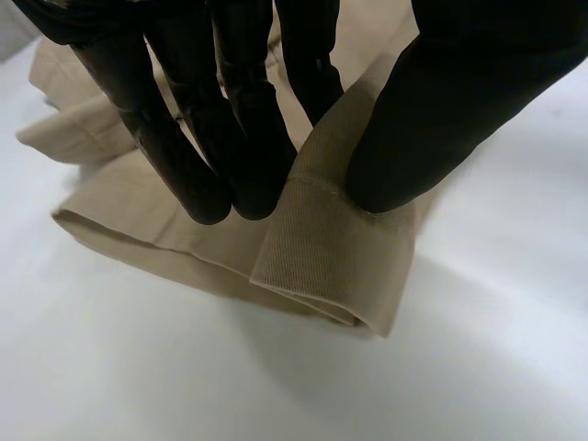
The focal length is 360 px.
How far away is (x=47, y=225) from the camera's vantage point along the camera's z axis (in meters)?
0.279

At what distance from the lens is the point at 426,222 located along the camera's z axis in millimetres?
203

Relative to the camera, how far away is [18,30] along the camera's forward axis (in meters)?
0.561

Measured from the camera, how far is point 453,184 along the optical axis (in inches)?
8.38

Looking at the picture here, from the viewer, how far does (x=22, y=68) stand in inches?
18.89
